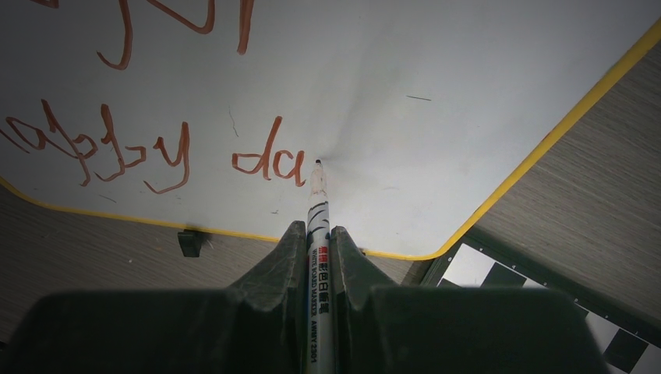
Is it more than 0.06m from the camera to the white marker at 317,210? Yes
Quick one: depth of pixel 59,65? 0.149m
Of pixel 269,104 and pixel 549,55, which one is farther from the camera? Pixel 269,104
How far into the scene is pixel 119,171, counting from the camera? 0.222m
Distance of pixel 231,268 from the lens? 0.317m
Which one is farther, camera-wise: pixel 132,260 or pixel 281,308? Pixel 132,260
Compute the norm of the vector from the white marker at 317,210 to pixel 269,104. 0.056m
